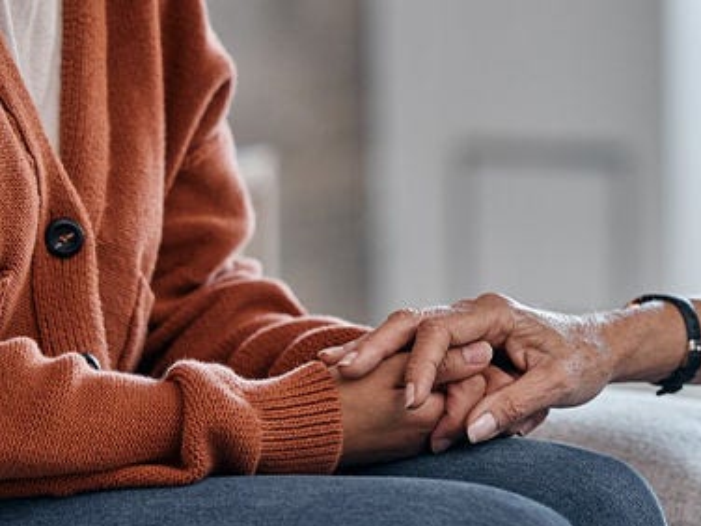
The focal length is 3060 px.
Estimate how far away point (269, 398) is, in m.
1.997
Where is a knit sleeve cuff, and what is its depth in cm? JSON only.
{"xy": [299, 422], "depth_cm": 200.4}
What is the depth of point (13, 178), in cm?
201.1
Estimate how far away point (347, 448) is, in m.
2.056
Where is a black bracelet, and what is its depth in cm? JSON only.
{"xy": [690, 342], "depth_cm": 230.4}
